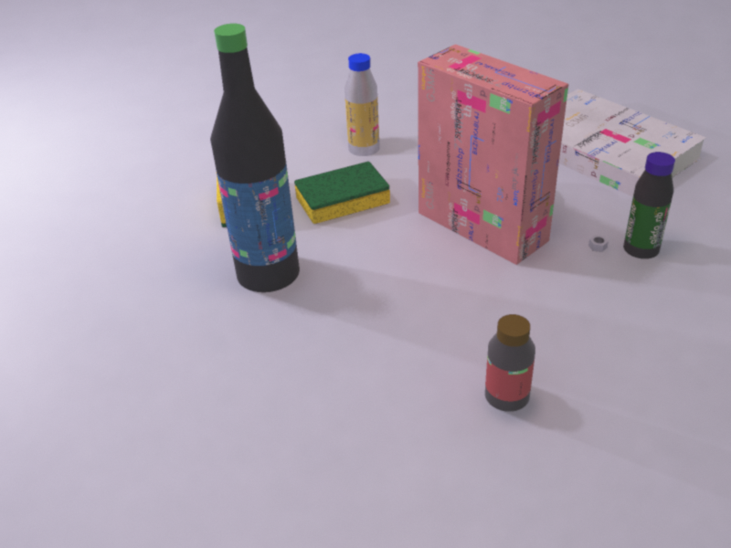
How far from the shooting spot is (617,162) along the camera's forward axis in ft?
3.443

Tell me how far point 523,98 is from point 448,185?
173mm

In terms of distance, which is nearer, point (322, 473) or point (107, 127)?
point (322, 473)

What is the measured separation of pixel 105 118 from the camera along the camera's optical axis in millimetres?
1282

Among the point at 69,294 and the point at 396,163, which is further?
the point at 396,163

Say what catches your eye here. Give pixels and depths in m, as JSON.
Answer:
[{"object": "bottle", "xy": [650, 206], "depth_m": 0.897}, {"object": "box", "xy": [489, 149], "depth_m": 0.886}, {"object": "nut", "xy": [598, 243], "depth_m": 0.954}]

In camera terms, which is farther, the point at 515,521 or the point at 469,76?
the point at 469,76

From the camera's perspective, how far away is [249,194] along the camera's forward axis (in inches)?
33.12

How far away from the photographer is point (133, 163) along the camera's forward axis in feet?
3.829

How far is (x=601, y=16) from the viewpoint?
1.508m

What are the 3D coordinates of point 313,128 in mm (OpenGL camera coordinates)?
(-79, 224, -1225)

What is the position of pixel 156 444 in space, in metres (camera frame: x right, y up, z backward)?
(-0.199, -0.163, -0.761)

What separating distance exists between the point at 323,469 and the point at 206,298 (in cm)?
28.7

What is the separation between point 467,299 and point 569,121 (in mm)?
383

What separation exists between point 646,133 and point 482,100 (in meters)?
0.358

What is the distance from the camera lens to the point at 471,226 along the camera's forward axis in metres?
0.972

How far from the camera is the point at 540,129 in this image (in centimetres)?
84.5

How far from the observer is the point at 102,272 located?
97.0 centimetres
